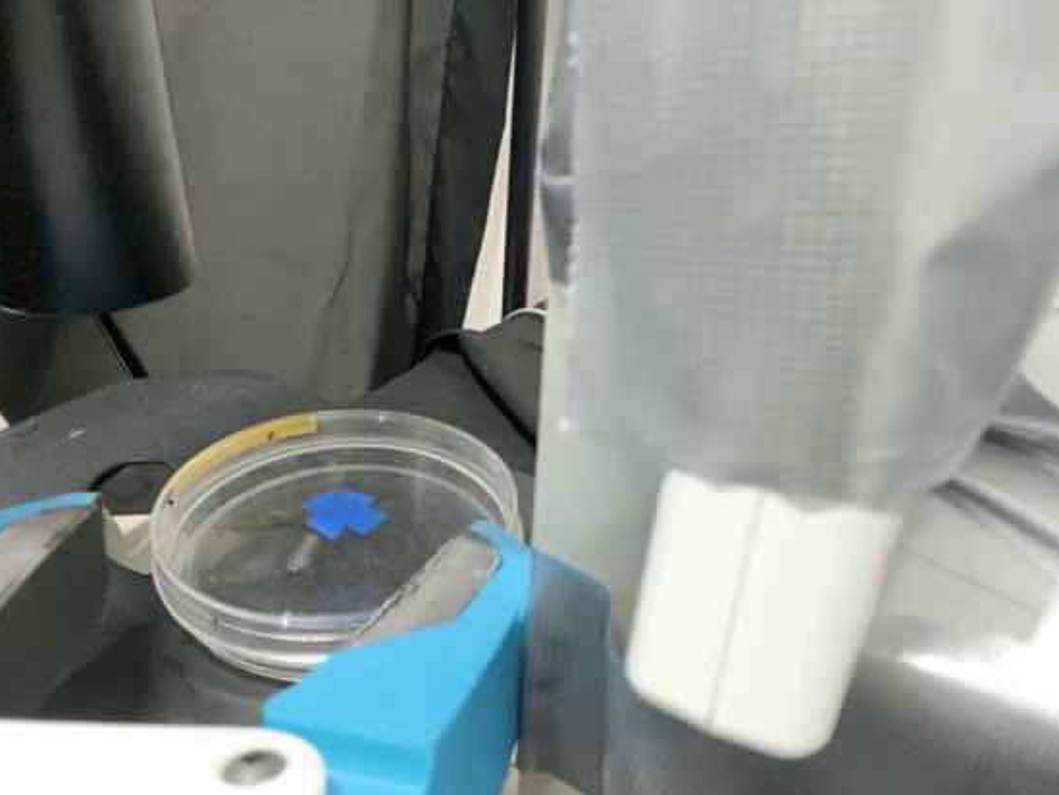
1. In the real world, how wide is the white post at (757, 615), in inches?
0.8
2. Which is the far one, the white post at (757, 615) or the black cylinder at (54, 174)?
black cylinder
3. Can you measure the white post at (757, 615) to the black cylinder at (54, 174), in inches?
6.2
